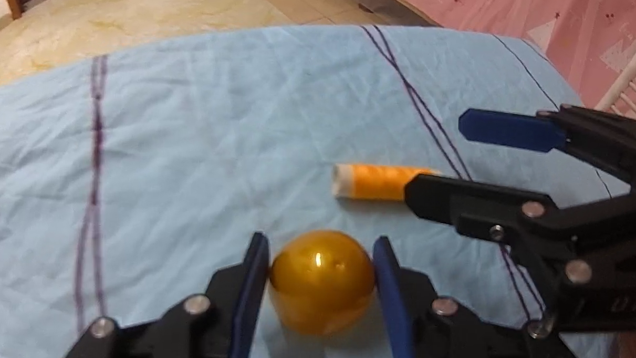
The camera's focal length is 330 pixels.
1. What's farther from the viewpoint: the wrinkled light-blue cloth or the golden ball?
wrinkled light-blue cloth
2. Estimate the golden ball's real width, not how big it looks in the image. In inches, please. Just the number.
1.4
